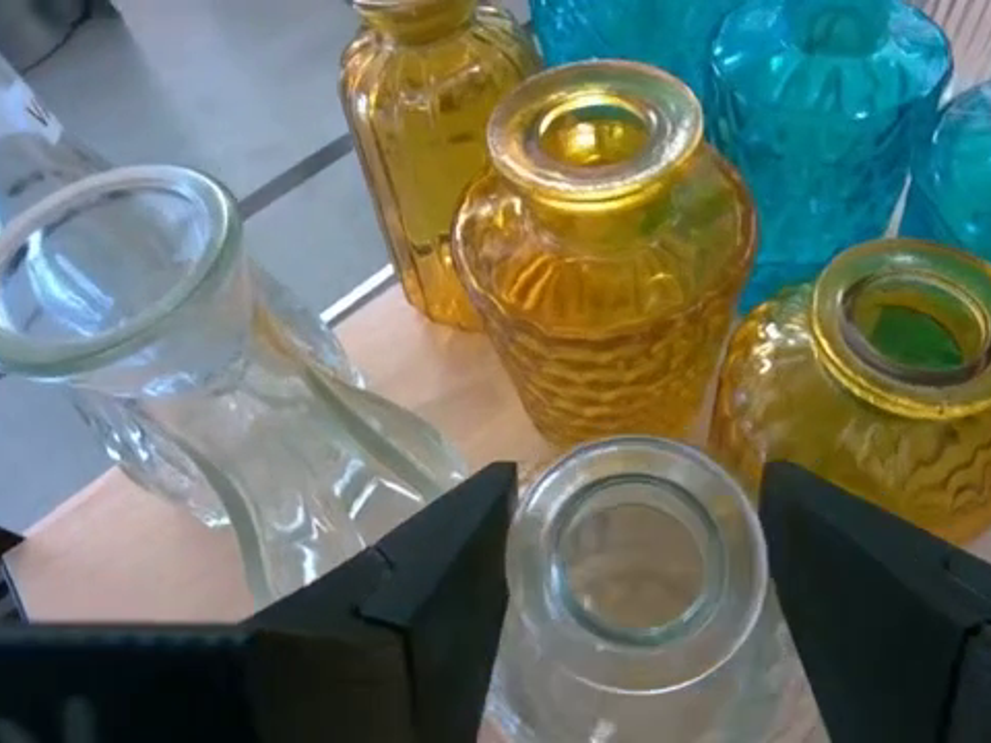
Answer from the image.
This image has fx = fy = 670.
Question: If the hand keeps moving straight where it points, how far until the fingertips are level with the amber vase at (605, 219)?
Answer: approx. 3.9cm

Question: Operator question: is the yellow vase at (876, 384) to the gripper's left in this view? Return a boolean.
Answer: false

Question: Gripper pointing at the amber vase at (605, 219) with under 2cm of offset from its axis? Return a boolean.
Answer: false

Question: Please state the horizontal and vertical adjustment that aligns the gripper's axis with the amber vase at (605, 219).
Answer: left 0.7cm / up 4.0cm

